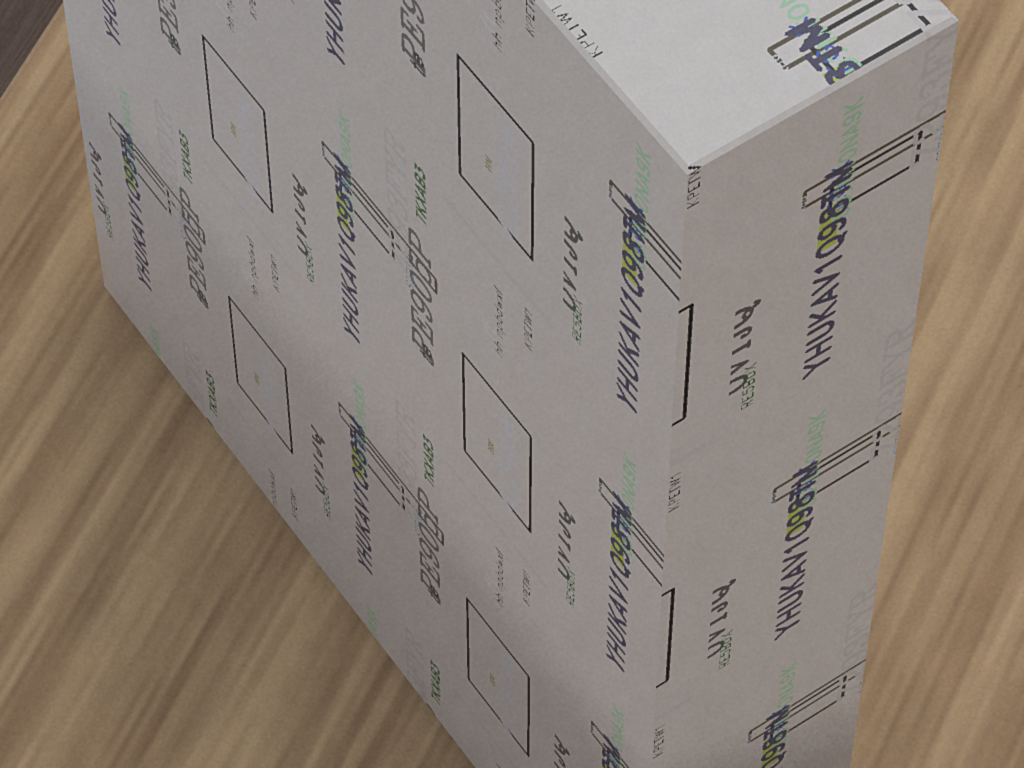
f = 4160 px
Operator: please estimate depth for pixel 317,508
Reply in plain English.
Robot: It's about 870 mm away.
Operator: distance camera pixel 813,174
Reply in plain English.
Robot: Roughly 631 mm from the viewpoint.
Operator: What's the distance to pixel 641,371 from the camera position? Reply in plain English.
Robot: I'd estimate 664 mm.
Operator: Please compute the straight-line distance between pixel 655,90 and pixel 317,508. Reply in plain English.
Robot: Close to 272 mm.
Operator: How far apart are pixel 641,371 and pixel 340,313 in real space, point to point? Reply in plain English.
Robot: It's about 135 mm.
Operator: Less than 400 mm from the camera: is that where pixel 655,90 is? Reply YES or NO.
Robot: NO
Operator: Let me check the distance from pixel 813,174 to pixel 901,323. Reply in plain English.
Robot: Somewhere around 64 mm.
